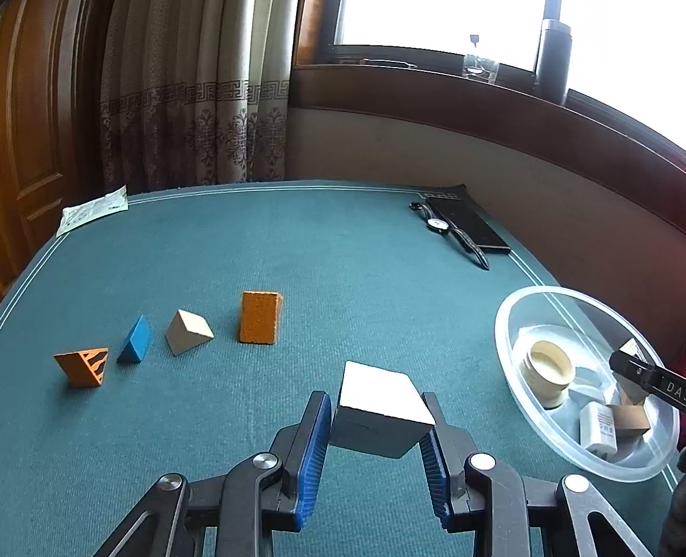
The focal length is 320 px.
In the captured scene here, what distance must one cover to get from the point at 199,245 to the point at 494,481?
38.0 centimetres

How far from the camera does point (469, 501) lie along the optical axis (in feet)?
0.192

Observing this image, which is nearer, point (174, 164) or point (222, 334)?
point (222, 334)

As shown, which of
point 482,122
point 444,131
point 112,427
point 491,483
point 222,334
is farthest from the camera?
point 444,131

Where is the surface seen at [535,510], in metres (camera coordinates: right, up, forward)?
(0.046, -0.055, 0.052)

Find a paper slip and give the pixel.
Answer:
(91,211)

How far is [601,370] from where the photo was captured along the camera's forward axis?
23.9cm

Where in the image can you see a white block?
(382, 406)

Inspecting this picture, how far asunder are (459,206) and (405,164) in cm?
18.3

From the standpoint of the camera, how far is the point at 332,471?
0.167 meters

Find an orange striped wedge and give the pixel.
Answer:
(83, 367)

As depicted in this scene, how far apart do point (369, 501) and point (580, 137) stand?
0.621 meters

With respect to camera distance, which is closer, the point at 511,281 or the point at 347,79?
the point at 511,281

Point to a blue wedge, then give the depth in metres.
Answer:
(136,339), 0.210 metres

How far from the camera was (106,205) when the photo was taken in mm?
446

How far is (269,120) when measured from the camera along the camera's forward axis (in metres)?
0.689

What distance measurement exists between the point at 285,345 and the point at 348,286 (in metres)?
0.098

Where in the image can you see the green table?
(267, 256)

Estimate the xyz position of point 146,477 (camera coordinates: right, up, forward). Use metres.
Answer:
(-0.129, -0.119, 0.144)

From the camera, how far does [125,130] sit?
0.673 meters

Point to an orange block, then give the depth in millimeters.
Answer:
[260, 318], 249 millimeters

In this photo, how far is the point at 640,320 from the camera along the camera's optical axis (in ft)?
1.500

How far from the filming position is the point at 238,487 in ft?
0.204
